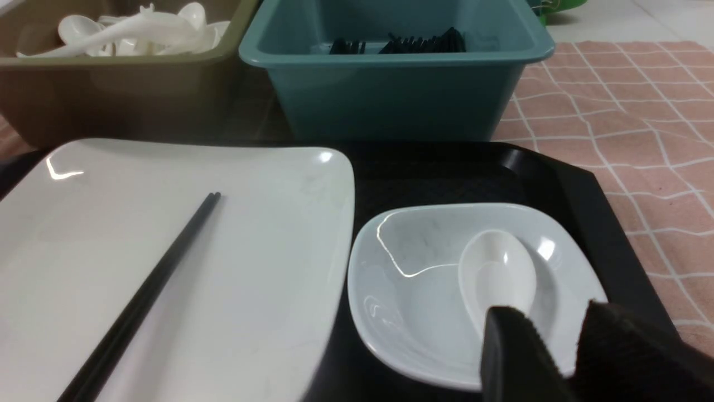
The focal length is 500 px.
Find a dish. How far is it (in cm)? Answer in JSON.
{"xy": [413, 267], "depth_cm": 31.1}
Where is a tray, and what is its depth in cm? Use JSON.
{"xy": [446, 173], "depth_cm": 39.9}
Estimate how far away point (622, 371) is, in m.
0.09
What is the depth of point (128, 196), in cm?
37.1
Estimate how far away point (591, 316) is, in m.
0.10
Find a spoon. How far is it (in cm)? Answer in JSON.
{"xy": [496, 271], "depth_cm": 29.6}
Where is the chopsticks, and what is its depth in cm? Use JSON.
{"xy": [150, 290], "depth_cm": 30.8}
